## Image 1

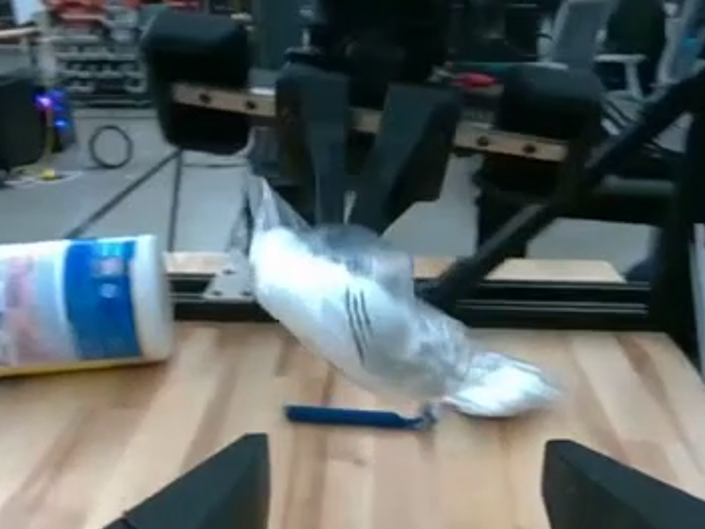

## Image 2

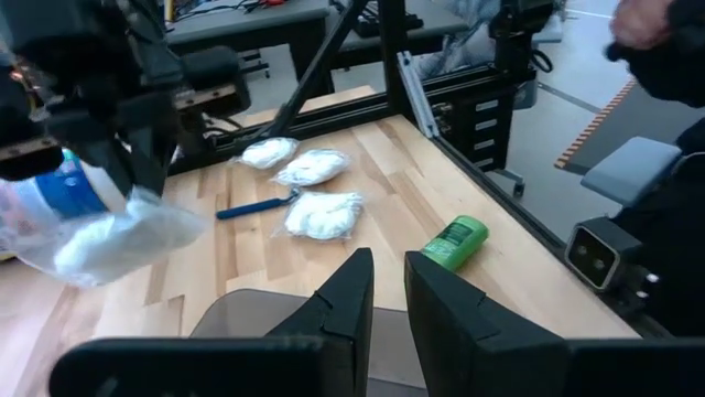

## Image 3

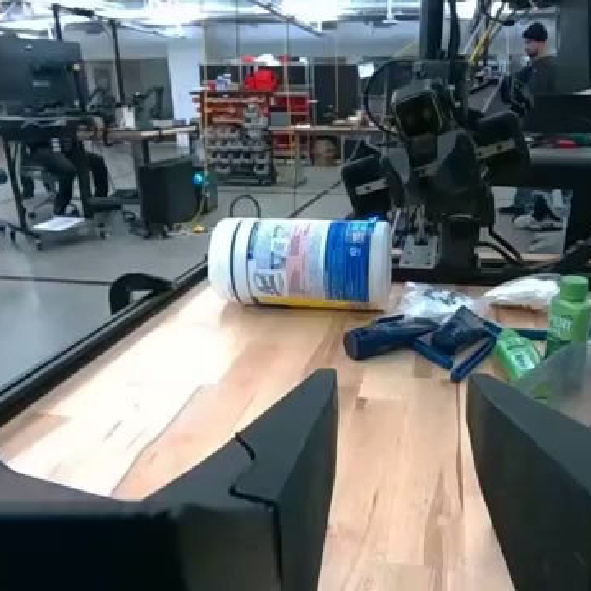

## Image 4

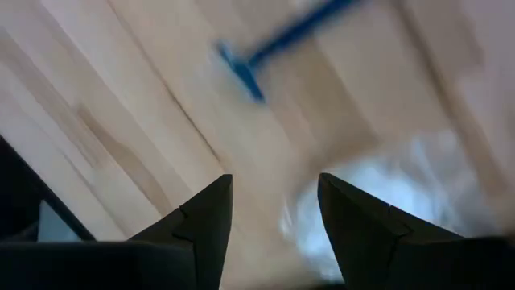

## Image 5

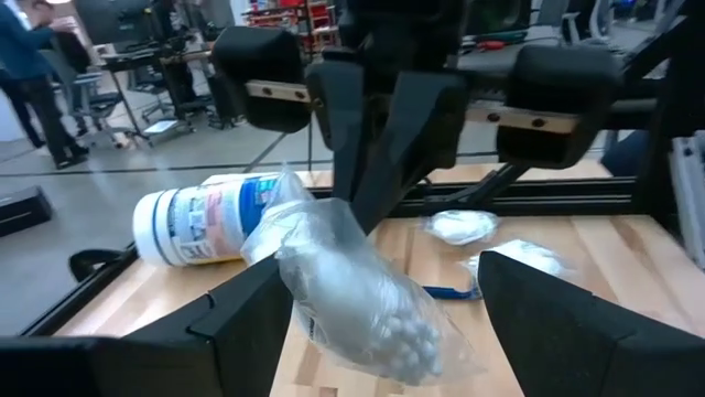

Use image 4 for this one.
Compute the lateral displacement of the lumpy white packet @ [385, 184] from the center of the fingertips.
right: 6.5cm
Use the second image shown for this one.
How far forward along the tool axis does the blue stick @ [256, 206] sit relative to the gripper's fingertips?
34.5cm
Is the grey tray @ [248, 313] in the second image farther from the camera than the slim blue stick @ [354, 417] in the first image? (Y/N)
N
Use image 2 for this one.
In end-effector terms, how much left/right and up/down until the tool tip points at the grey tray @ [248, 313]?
left: 9.0cm; down: 11.2cm
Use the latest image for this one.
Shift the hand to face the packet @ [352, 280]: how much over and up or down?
left: 1.1cm; down: 0.3cm
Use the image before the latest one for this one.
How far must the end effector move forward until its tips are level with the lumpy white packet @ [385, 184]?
3.9cm
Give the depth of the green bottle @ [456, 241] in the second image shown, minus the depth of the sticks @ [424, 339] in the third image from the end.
-8.2cm
